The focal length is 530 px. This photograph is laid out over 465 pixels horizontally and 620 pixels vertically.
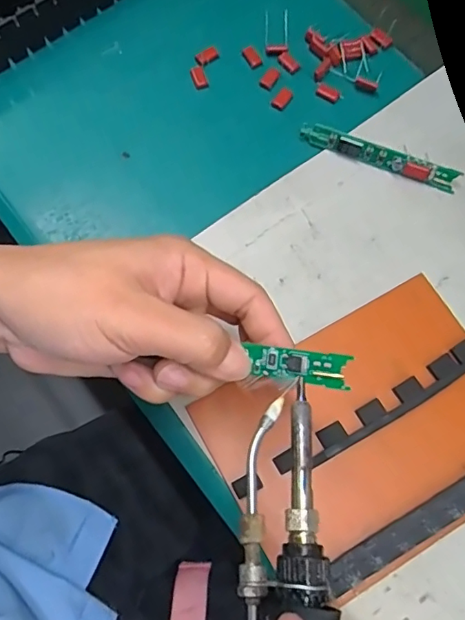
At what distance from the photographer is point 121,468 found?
1.580 feet

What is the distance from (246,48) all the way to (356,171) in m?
0.125

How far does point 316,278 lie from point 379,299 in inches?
1.64

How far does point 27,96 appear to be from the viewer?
0.387m

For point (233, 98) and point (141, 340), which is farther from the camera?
point (233, 98)

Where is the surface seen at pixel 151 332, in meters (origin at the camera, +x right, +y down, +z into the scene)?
(-0.033, 0.009, 0.213)

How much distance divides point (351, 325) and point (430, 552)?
13.4 centimetres

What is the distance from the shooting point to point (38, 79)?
0.387 metres

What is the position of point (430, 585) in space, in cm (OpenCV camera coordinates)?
(10.7, 14.9, 28.6)

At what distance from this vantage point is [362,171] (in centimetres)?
36.2

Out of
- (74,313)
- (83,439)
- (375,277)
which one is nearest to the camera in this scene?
(74,313)

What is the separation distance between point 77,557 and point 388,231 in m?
0.349

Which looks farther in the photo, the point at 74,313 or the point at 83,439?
the point at 83,439

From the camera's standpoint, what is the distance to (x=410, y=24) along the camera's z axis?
0.396 metres

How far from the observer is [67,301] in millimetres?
209

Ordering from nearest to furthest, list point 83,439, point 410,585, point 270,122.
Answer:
point 410,585, point 270,122, point 83,439

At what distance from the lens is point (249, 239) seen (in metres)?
0.345

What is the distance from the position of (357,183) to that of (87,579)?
14.47 inches

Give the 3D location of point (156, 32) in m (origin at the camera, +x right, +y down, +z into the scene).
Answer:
(-0.056, -0.204, 0.387)

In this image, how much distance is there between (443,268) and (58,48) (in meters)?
0.320

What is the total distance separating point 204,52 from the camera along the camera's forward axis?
15.15 inches

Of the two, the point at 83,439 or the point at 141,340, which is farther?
the point at 83,439

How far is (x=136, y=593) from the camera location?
1.529 feet
